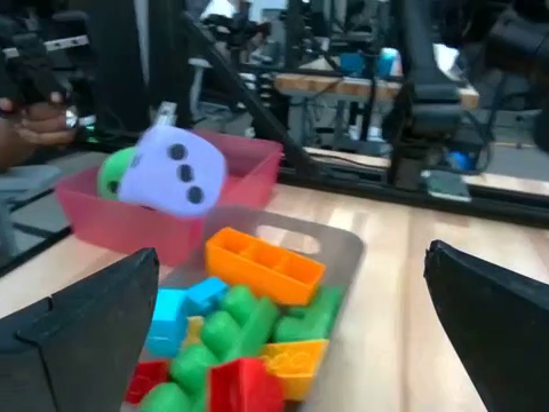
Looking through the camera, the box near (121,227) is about 38.4 cm away.
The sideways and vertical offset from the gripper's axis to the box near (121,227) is 15.8 cm to the left and 10.1 cm down.
